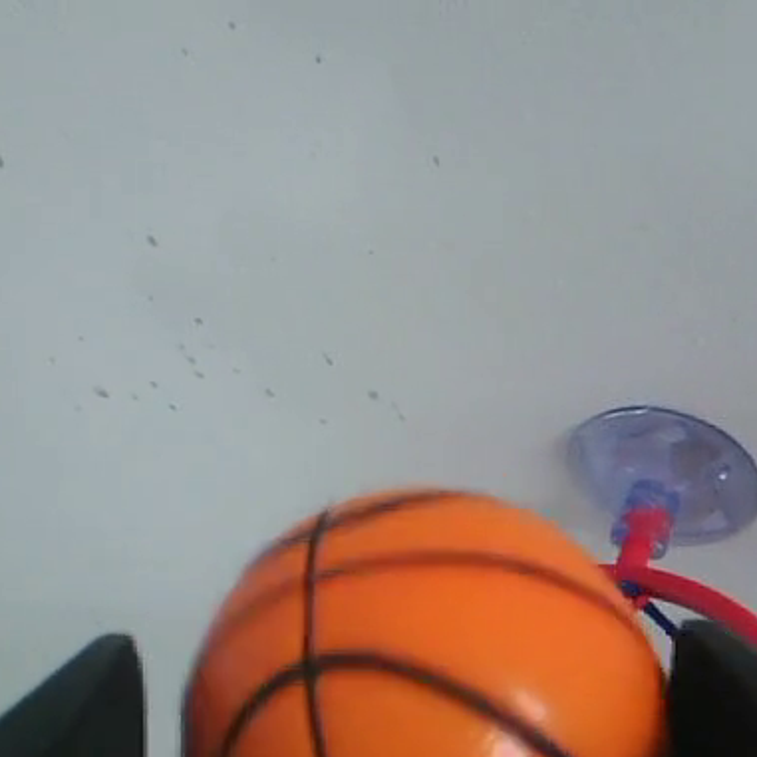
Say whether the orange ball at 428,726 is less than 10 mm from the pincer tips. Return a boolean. false
